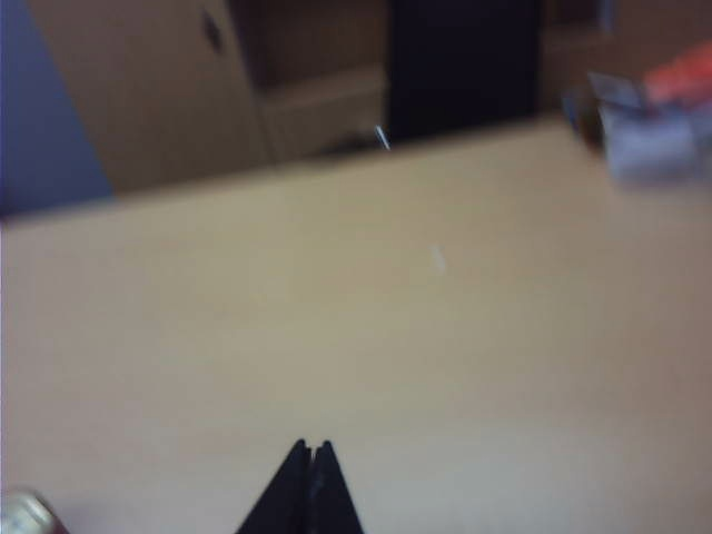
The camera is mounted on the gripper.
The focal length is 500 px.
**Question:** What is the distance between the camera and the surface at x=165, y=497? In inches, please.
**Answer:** 14.0 inches

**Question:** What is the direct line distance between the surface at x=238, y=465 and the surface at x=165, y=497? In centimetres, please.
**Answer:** 5.3 centimetres

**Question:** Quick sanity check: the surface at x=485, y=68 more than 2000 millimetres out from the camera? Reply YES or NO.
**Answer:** NO

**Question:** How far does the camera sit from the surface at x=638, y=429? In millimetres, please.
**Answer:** 331 millimetres

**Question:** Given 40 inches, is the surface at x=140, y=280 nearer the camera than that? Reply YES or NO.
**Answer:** YES

